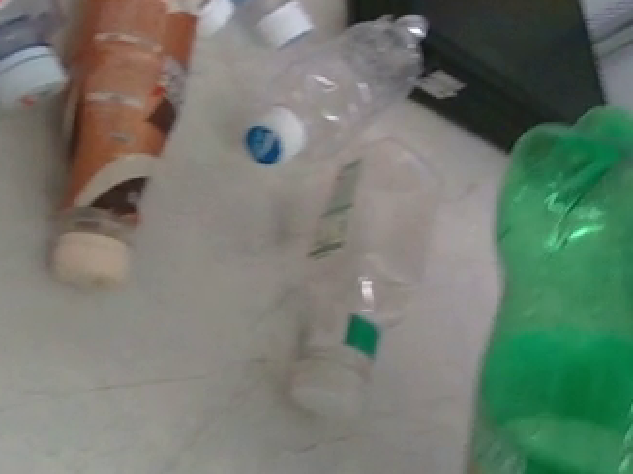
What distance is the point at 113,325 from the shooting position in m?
0.360

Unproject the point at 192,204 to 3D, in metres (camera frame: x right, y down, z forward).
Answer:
(-0.069, -0.019, 0.418)

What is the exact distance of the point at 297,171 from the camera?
0.487 meters

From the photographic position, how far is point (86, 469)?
0.330m

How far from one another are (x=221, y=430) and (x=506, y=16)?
0.430 meters

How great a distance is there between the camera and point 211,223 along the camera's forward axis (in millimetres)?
423

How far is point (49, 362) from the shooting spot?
332 millimetres

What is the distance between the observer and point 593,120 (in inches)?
7.02

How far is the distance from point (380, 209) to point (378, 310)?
6.0cm

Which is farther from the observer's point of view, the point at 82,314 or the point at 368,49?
the point at 368,49

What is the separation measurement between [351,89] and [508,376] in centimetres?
30.2

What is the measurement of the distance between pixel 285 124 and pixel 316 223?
0.083 m

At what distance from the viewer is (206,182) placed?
430 millimetres

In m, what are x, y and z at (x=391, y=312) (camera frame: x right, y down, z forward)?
(0.042, 0.042, 0.436)

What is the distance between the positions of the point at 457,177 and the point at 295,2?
0.743ft

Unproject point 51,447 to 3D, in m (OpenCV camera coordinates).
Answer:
(-0.112, 0.089, 0.322)

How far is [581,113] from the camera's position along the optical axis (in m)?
0.675

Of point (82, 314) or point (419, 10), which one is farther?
point (419, 10)

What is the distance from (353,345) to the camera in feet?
1.357

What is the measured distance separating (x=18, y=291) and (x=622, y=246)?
0.261 meters

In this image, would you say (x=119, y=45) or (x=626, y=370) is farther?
(x=119, y=45)

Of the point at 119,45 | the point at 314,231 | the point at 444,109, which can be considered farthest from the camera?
the point at 444,109

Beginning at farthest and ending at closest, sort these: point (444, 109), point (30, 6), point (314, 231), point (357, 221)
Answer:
point (444, 109) > point (314, 231) > point (357, 221) > point (30, 6)
